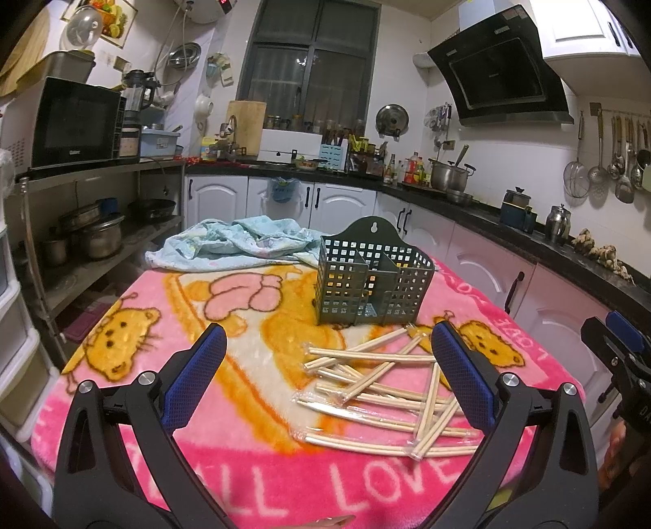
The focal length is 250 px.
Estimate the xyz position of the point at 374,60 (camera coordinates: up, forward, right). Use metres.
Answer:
(1.791, 1.712, 0.441)

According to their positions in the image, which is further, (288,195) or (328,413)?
(288,195)

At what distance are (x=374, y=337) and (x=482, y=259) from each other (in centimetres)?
53.9

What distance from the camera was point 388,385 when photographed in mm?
277

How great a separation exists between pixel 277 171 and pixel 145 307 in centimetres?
127.8

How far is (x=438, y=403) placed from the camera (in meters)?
0.24

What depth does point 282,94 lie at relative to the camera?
73.96 inches

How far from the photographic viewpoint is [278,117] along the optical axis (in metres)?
1.85

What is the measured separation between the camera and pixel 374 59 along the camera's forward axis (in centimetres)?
170.7

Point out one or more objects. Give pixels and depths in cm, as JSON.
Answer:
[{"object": "bench", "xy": [244, 460], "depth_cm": 16.2}, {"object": "dark green plastic utensil basket", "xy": [370, 280], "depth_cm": 38.1}, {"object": "crumpled pale blue cloth", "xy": [240, 244], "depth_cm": 57.2}]

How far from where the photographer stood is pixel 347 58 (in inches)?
69.41

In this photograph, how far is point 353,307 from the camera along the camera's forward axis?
38.3cm

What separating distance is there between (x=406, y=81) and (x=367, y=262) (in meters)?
2.23

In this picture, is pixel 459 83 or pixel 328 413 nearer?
pixel 328 413

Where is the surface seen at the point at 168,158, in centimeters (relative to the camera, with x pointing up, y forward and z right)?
(59.5, 118.5, -92.9)

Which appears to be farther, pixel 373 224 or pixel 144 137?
pixel 144 137

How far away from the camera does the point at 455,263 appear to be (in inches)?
32.19

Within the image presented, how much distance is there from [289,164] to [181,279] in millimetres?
1653
